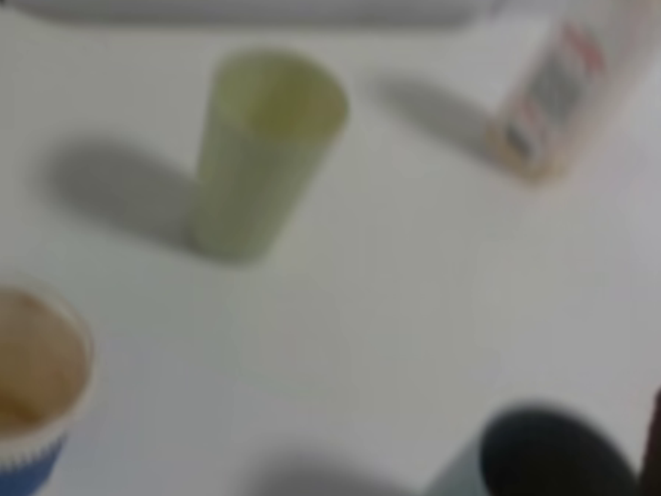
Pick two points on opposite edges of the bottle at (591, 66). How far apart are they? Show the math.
Actual size ~ 5.2 cm
Edge pixels: (551, 36), (625, 92)
Size in the image = sqrt((625 - 551)**2 + (92 - 36)**2) = 93 px
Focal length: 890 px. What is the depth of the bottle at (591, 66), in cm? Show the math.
Distance from the camera = focal length * actual size / size in the image = 890 * 5.2 / 93 = 49.8 cm
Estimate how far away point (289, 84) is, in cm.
45.4
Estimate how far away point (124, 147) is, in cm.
52.7
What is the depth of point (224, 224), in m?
0.46
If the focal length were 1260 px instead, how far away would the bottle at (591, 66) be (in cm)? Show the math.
Distance from the camera = focal length * actual size / size in the image = 1260 * 5.2 / 93 = 70.5 cm
